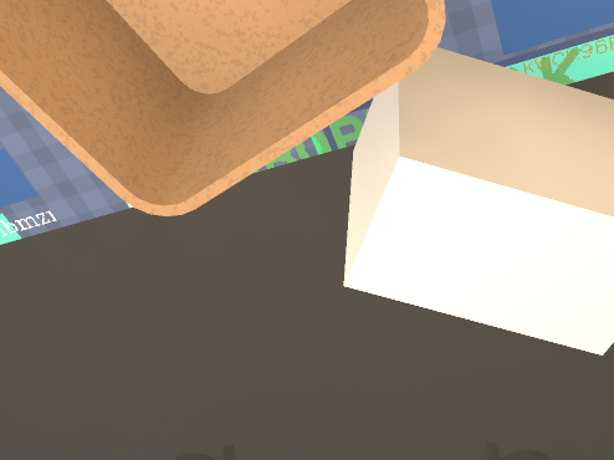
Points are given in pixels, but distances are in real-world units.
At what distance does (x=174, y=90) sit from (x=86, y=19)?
0.033 metres

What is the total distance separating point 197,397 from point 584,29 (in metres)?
0.215

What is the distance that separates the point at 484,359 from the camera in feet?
0.946

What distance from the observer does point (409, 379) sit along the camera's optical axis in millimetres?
300

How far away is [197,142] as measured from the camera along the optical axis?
7.83 inches

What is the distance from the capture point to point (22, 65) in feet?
0.538

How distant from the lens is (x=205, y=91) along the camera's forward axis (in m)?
0.221

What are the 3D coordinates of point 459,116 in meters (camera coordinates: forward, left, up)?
(0.180, -0.038, 0.028)

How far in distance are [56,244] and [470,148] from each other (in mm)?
168

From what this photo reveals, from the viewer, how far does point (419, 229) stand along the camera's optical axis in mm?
170

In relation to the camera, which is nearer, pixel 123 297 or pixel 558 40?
pixel 558 40

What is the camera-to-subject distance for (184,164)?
0.190 meters

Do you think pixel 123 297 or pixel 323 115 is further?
pixel 123 297

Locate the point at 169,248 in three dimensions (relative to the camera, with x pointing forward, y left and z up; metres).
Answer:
(0.267, 0.051, -0.007)

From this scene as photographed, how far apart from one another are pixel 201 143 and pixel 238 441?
187mm

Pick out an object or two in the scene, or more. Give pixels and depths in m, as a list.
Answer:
- block (510,204): 0.164 m

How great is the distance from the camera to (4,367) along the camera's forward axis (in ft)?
1.048
